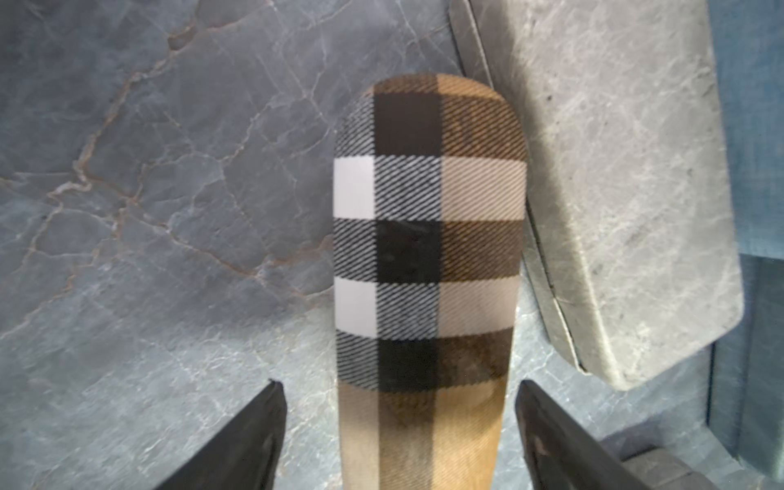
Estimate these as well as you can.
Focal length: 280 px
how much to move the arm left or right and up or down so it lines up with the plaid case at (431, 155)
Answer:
0.4 inches right and 2.9 inches up
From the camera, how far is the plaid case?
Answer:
2.9 inches
